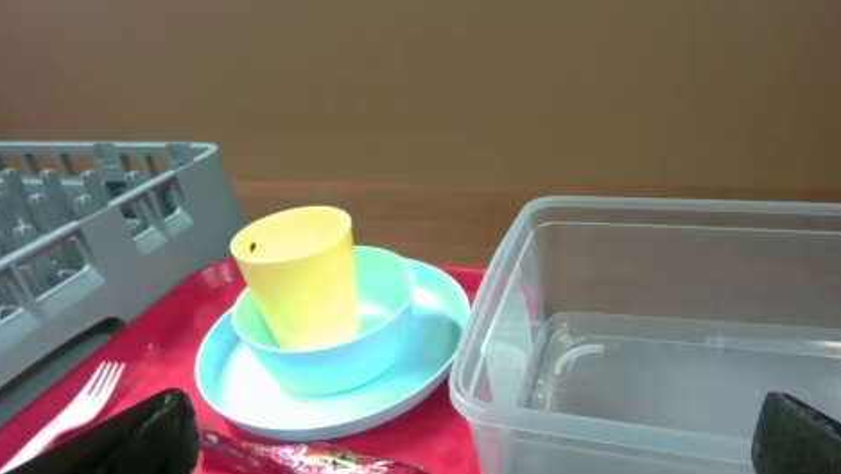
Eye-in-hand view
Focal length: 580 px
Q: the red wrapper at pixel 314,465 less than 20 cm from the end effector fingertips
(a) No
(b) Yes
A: a
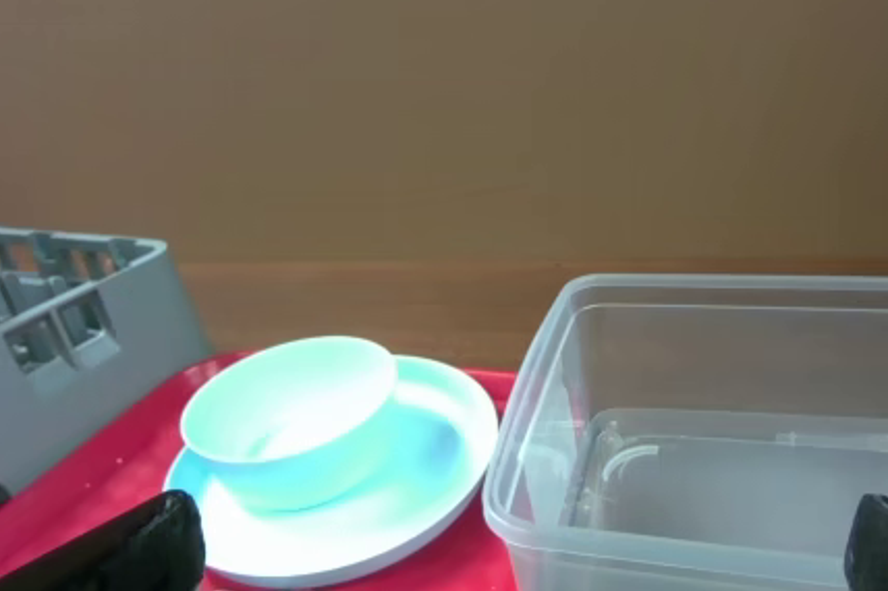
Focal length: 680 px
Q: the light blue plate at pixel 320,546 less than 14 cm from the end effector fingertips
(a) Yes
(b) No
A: b
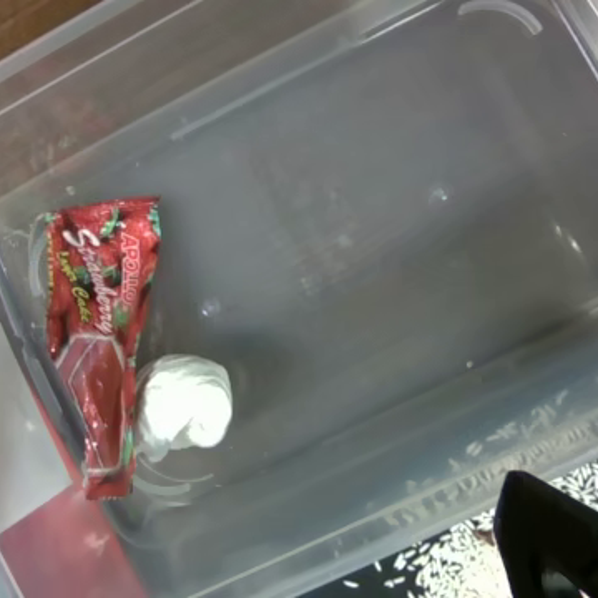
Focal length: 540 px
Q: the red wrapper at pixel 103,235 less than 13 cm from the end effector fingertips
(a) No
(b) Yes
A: a
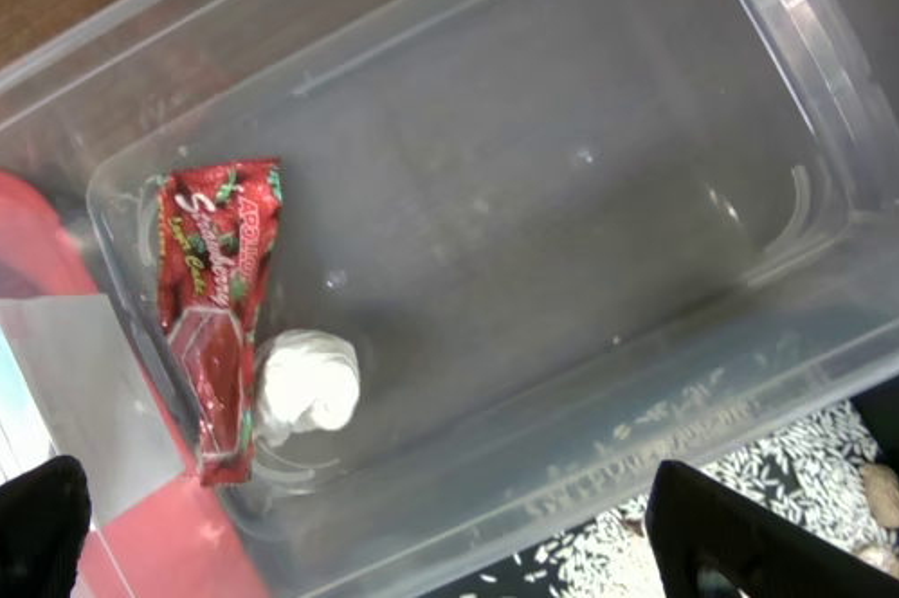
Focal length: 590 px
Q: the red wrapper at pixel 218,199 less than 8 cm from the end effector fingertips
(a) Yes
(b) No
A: b
